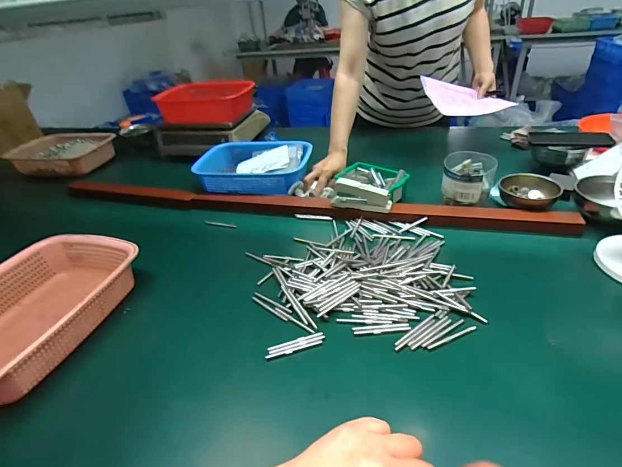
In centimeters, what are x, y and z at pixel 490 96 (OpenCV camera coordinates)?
(51.8, -39.4, 102.2)

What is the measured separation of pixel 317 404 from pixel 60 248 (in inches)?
21.25

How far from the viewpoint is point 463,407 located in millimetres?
407

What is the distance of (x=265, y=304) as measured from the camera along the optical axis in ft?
1.830

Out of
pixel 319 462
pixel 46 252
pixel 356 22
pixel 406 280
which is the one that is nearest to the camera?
pixel 319 462

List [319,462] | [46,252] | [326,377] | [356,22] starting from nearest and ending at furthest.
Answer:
[319,462]
[326,377]
[46,252]
[356,22]

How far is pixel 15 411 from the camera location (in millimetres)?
450

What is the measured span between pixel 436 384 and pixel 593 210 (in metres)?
0.478

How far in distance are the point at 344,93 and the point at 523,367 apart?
720mm

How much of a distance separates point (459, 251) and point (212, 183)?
1.936 feet

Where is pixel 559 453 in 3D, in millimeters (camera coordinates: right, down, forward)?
(258, 228, 369)

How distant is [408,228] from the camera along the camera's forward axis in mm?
699

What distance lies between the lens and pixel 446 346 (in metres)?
0.467

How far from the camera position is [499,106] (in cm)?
99.0

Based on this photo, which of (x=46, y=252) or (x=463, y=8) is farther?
(x=463, y=8)

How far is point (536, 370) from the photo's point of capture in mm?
438

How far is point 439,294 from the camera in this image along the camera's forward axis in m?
0.530

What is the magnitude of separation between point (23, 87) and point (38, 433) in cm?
148.2

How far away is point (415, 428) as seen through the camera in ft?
1.281

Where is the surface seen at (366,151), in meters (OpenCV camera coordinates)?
(0.200, -0.295, 1.278)

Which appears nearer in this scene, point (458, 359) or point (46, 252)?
point (458, 359)

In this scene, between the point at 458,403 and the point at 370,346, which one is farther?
the point at 370,346

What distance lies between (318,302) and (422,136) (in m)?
0.928
